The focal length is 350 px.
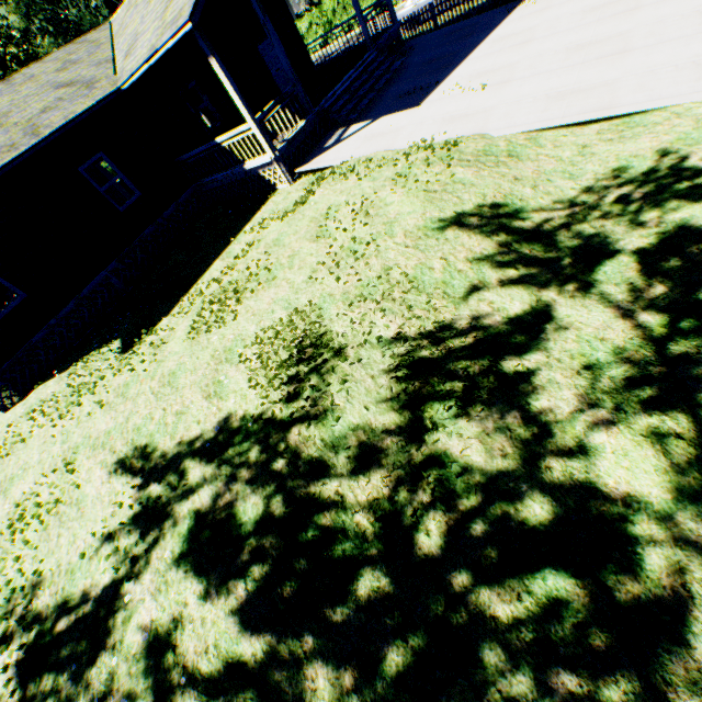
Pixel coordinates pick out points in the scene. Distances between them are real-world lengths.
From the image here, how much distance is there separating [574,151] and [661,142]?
1.30m

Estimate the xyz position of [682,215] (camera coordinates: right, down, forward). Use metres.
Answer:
(4.61, -1.88, 4.88)

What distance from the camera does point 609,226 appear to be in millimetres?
5348

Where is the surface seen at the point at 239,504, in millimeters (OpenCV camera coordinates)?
(-1465, 2013, 4617)

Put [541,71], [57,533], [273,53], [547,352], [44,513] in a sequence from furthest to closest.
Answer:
[273,53], [541,71], [44,513], [57,533], [547,352]

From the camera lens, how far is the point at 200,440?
562 centimetres

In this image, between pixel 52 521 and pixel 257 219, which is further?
pixel 257 219

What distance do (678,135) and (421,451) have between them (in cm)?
681

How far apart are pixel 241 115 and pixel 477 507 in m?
17.8

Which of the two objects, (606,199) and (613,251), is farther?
(606,199)

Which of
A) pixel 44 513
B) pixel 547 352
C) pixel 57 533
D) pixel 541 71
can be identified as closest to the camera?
pixel 547 352

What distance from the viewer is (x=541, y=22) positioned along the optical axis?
10.9 metres

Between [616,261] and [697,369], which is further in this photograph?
[616,261]

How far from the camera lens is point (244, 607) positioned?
3863mm

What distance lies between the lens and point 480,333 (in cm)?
495

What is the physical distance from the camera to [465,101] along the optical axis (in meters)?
9.62

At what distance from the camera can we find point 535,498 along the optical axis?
11.8 feet

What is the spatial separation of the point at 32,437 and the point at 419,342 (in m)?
9.31

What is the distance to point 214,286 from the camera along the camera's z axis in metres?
8.95

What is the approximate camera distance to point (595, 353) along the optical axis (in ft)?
14.0

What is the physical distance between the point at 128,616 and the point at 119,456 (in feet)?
8.99

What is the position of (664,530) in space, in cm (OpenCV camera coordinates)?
(273, 156, 306)

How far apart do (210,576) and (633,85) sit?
1128 centimetres
